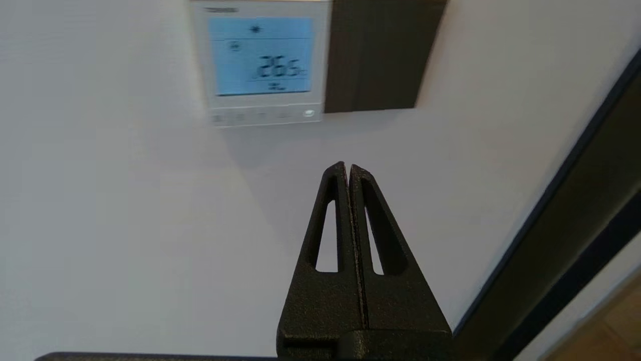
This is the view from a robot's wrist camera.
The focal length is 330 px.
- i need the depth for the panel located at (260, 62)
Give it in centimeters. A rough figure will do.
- Around 21 centimeters.
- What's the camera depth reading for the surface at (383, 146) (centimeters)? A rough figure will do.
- Around 30 centimeters.
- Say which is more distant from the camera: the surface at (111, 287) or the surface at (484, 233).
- The surface at (484, 233).
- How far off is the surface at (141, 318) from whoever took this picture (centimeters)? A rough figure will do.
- Around 36 centimeters.
